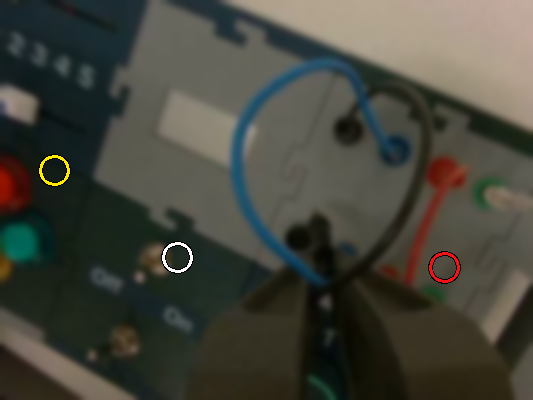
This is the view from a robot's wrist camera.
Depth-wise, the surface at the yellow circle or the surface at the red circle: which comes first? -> surface at the red circle
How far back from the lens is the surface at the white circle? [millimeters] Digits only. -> 224
